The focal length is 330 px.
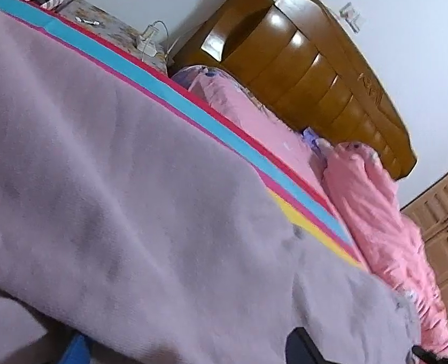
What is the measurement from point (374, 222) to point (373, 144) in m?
0.980

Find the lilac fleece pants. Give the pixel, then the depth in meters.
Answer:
(61, 177), 0.114 meters

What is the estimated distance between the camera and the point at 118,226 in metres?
0.124

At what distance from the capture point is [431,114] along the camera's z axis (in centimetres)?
199.8

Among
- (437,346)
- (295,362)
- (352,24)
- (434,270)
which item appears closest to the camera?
(295,362)

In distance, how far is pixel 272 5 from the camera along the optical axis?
1.281m

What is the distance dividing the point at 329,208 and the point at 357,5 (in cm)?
138.4

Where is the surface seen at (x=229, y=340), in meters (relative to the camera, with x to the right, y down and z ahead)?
(0.004, 0.077, 0.148)

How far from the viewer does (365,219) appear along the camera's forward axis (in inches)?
43.76

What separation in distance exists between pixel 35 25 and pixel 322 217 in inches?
18.44

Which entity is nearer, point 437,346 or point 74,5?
point 437,346

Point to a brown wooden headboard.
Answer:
(308, 70)

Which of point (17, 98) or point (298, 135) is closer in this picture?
point (17, 98)

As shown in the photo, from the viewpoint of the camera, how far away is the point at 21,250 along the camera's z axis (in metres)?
0.102

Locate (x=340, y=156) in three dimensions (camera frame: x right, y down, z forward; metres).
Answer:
(0.494, -0.122, 1.353)

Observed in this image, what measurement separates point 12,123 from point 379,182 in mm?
1352

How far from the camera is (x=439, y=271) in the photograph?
2178 millimetres

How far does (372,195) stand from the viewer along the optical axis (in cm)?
115.7

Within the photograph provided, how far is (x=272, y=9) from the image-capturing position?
1.288 meters
